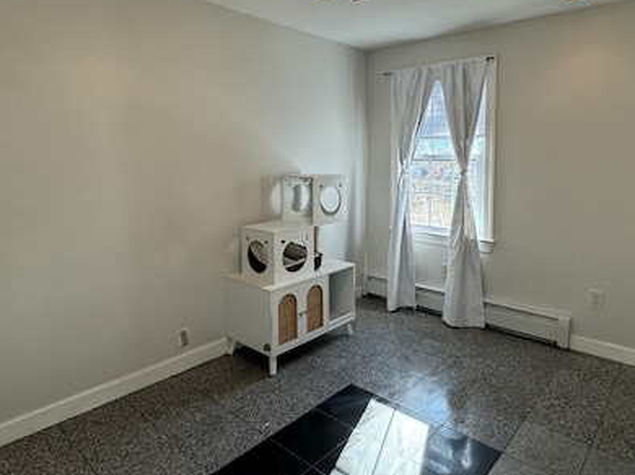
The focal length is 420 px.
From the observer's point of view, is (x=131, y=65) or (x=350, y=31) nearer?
(x=131, y=65)

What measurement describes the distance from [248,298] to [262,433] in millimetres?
834

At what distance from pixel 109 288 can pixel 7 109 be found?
1010mm

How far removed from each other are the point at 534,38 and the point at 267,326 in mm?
2605

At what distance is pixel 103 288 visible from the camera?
2461mm

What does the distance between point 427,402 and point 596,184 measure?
173cm

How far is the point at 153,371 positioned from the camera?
2.70 meters

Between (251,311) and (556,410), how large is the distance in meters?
1.81

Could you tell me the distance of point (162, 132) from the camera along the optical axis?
99.2 inches

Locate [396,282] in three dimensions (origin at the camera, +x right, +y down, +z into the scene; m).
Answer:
(0.69, 0.36, 3.58)

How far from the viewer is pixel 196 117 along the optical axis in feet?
8.67

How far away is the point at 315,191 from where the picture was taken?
9.68 feet

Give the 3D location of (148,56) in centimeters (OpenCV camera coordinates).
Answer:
(-94, -104, 240)

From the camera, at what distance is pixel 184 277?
277cm

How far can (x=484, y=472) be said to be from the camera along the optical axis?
1.86 meters

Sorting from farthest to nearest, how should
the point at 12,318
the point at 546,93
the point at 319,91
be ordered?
the point at 319,91 → the point at 546,93 → the point at 12,318

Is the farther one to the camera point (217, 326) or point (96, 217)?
point (217, 326)

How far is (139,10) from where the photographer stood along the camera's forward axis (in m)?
2.32

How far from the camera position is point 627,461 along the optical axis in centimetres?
183

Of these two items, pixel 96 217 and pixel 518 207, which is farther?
pixel 518 207

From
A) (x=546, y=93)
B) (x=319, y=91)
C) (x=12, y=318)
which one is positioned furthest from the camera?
(x=319, y=91)

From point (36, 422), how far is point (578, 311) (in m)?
3.16

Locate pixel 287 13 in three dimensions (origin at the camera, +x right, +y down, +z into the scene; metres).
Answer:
(-0.20, -1.52, 2.71)
